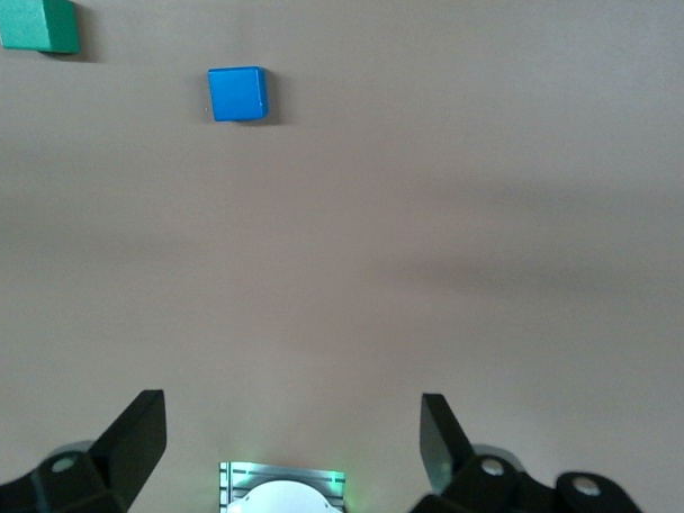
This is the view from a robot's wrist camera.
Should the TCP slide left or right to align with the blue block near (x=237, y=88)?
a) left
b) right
a
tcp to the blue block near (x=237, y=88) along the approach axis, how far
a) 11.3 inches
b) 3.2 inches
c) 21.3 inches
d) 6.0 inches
a
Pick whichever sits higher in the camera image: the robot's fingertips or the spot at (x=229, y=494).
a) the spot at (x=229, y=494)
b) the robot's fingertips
b
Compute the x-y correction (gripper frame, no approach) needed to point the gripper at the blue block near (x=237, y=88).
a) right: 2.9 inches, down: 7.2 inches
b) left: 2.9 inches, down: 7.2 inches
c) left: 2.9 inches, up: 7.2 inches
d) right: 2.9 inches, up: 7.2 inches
c
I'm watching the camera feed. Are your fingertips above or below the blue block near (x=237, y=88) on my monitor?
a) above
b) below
b
